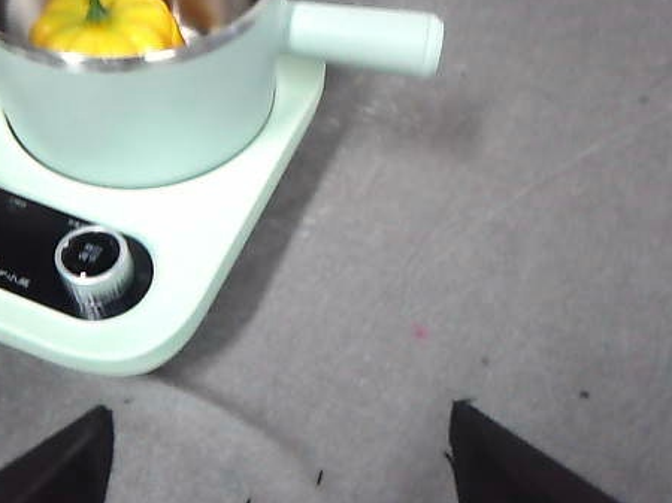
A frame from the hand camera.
is the gripper right of the pumpkin at (x=106, y=18)
Yes or no?
Answer: yes
is the gripper right of the steamer at (x=150, y=111)
Yes or no?
Answer: yes
Forward distance along the approach axis, fingertips to the pumpkin at (x=106, y=18) in millimetres?
Answer: approx. 264 millimetres
Given the gripper's current pointing direction, how far ahead of the fingertips is the steamer at (x=150, y=111) in millimetres?
Answer: approx. 208 millimetres
I'm the arm. In my wrist camera, how far is the steamer at (x=150, y=111) above or below where I'm pointing in millimetres?
Answer: up by 26 millimetres
Report the pumpkin at (x=106, y=18)'s offset above or below the gripper's aim line in the tool frame. Use millimetres.
Answer: up by 65 millimetres
